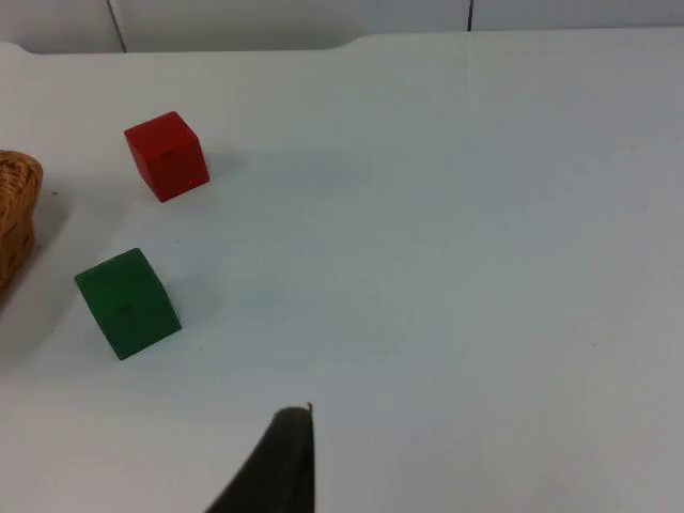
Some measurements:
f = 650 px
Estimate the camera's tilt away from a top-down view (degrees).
42 degrees

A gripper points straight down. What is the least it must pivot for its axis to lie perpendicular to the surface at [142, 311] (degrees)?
88 degrees

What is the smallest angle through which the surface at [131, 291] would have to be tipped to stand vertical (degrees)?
85 degrees

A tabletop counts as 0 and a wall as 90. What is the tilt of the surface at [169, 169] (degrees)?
89 degrees

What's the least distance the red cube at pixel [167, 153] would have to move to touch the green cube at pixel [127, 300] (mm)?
104 mm

